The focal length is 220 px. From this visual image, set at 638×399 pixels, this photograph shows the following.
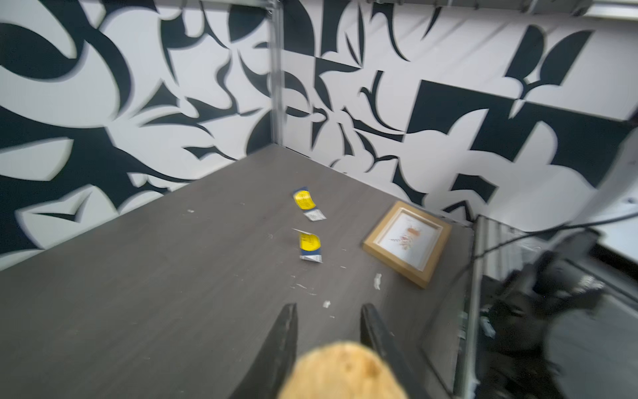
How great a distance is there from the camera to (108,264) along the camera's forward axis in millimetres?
408

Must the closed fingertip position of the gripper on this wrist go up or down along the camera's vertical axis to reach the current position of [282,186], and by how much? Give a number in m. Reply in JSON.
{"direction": "up", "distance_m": 0.065}

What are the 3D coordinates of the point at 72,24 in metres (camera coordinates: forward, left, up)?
(0.386, 0.438, 0.269)

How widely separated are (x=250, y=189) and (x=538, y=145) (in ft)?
2.318

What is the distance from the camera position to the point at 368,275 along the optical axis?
45.6 cm

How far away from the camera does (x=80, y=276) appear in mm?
385

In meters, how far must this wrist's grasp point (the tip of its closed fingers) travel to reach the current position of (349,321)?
0.328

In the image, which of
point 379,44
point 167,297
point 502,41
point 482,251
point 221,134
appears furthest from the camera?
point 221,134

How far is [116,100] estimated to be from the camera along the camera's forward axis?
47.0 centimetres

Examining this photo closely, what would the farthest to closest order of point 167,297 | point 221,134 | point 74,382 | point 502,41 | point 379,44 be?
point 221,134, point 379,44, point 502,41, point 167,297, point 74,382

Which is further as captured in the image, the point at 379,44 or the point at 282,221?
the point at 379,44

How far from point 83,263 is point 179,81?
1.360 ft

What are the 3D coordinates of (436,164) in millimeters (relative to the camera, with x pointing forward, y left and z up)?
(631, -315, 72)

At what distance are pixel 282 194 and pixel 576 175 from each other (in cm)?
68.6

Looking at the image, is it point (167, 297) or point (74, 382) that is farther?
point (167, 297)

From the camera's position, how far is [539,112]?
47.7 cm

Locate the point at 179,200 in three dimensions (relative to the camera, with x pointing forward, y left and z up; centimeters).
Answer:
(55.9, 36.6, -2.2)

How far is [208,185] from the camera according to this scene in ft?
2.034

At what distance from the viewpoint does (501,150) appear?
54.0cm

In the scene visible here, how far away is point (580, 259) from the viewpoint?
196 millimetres

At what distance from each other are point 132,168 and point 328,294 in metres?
0.537

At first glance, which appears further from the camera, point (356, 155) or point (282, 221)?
point (356, 155)

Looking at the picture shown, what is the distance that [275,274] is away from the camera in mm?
432

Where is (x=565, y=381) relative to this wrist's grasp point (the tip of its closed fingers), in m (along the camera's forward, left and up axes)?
(0.022, -0.126, -0.043)

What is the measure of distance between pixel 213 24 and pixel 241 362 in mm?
697

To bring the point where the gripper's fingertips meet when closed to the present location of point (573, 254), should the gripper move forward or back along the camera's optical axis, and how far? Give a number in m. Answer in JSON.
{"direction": "forward", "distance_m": 0.104}

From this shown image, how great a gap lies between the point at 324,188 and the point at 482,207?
44.1 centimetres
